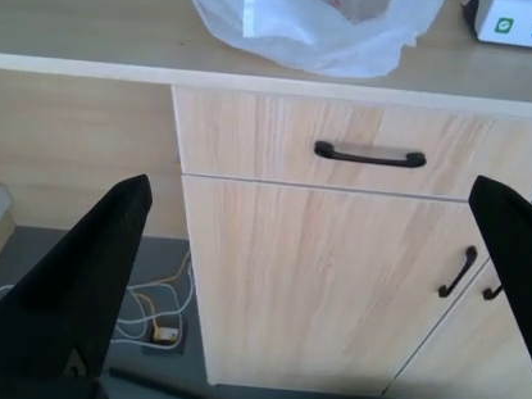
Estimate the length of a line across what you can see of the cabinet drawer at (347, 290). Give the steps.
True size ~ 44.3 cm
Edge pixels: (196, 279), (453, 299)
Size in pixels = sqrt((453 - 196)**2 + (299 - 279)**2) = 258 px
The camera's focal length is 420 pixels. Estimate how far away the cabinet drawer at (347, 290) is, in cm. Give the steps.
Depth = focal length * true size / size in pixels = 420 * 44.3 / 258 = 72.1 cm
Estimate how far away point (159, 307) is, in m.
1.251
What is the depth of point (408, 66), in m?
0.467
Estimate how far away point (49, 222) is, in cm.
135.6
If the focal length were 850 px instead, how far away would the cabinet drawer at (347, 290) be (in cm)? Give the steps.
Depth = focal length * true size / size in pixels = 850 * 44.3 / 258 = 145.9 cm
